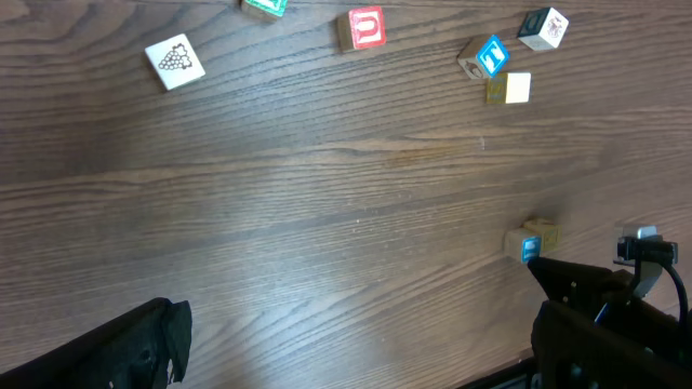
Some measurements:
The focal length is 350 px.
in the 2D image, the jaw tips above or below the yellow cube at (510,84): Below.
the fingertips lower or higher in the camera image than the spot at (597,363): Higher.
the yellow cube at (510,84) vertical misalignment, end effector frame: Up: 1.6 cm.
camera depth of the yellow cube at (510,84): 35.8 cm.
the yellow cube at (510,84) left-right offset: Right: 16.8 cm.
